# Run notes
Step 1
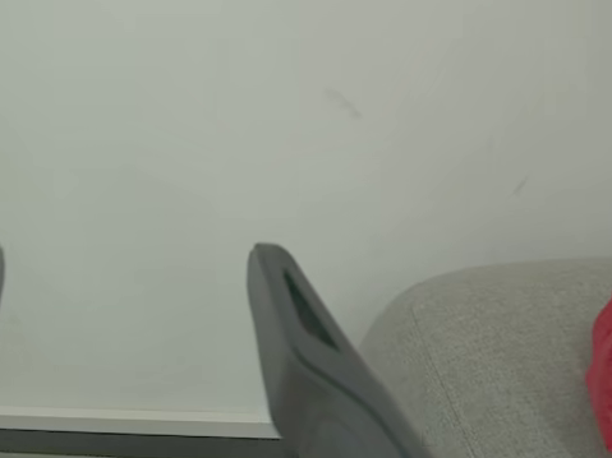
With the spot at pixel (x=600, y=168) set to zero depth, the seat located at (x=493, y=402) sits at -24.5 cm.
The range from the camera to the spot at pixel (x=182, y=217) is 60.1 cm.
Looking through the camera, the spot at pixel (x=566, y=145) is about 61.7 cm away.
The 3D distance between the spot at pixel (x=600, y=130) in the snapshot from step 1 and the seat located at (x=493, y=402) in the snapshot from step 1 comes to 32.9 cm.
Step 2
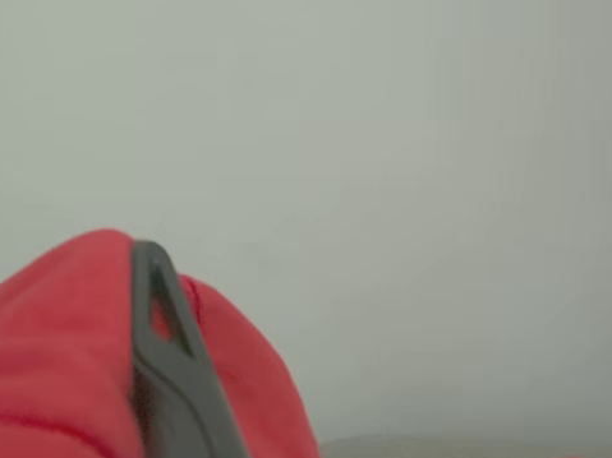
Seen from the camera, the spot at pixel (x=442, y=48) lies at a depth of 54.5 cm.
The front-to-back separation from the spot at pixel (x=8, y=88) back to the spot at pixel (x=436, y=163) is 8.3 cm.
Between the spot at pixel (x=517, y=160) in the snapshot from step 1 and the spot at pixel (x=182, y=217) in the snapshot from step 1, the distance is 30.7 cm.
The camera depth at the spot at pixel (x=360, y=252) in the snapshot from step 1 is 64.2 cm.
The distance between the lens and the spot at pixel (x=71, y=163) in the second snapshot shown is 52.7 cm.
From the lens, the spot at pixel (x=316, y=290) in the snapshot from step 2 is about 60.3 cm away.
